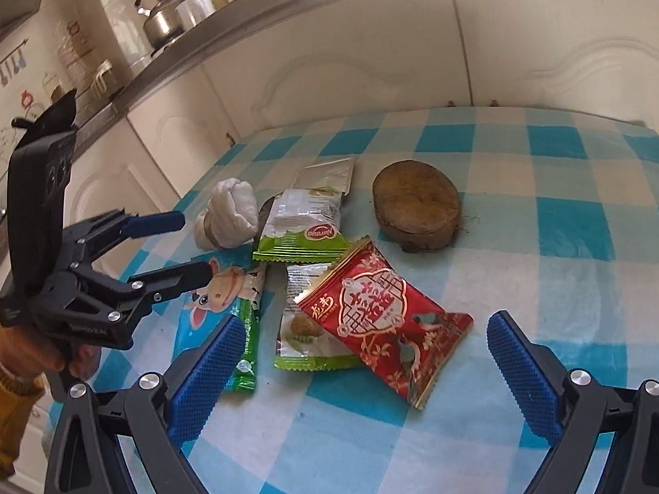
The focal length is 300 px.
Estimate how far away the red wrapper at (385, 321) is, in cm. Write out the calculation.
True size ≈ 4.2 cm
Opposite edges: (358, 354), (415, 287)
Size in pixels = √((415 - 358)² + (354 - 287)²) = 88 px
Distance from the camera = focal length · true size / size in pixels = 300 · 4.2 / 88 = 14.3 cm
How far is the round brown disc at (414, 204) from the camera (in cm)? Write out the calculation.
True size ≈ 5.8 cm
Opposite edges: (374, 207), (460, 202)
Size in pixels = √((460 - 374)² + (207 - 202)²) = 86 px
Distance from the camera = focal length · true size / size in pixels = 300 · 5.8 / 86 = 20.2 cm
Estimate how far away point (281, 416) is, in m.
0.14
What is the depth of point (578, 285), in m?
0.14
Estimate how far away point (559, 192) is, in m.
0.19
